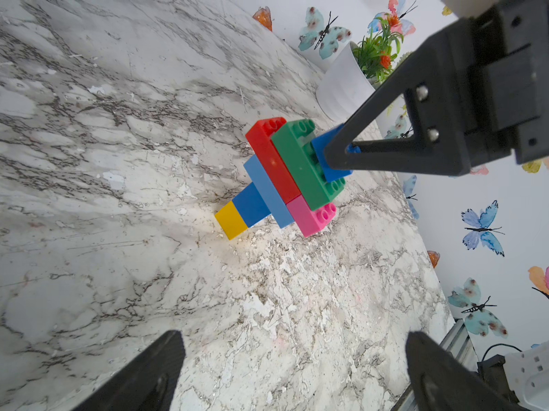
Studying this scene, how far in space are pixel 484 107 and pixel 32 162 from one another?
0.927ft

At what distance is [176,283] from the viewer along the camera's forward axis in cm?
21.2

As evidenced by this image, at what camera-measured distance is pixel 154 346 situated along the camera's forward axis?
0.281 ft

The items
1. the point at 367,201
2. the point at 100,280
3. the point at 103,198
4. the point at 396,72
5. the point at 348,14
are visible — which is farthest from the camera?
the point at 348,14

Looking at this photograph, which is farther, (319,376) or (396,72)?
(319,376)

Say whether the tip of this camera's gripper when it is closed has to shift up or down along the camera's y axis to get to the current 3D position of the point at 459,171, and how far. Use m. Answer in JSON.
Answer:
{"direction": "up", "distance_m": 0.067}

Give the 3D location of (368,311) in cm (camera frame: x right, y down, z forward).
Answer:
(15.4, 16.3, 36.3)

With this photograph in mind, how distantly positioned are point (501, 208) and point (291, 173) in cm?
73.7

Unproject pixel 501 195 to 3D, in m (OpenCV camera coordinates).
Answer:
(0.622, -0.027, 0.585)

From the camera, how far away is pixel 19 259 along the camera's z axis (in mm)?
163

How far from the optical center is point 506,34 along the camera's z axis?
0.077 m

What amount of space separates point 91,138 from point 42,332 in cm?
14.4

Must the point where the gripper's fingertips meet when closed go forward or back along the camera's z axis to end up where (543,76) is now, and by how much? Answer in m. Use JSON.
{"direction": "back", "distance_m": 0.019}

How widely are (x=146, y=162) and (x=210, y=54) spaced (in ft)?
0.699

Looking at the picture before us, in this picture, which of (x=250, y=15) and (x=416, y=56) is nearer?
(x=416, y=56)

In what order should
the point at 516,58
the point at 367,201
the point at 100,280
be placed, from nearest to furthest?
1. the point at 516,58
2. the point at 100,280
3. the point at 367,201

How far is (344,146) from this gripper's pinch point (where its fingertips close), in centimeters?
9.8

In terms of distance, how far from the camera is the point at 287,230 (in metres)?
0.320

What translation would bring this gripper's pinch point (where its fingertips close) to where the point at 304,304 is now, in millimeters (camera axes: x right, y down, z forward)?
(31, 67, 197)

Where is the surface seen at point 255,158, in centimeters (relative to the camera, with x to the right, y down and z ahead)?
(-1.3, -3.3, 17.6)

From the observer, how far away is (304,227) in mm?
174

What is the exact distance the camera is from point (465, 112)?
9.5 centimetres

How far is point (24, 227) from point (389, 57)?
1.908 ft

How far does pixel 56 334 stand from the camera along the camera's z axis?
6.27 inches

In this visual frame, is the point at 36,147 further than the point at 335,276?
No

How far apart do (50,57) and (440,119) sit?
1.015 ft

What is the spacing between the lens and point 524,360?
30.1 cm
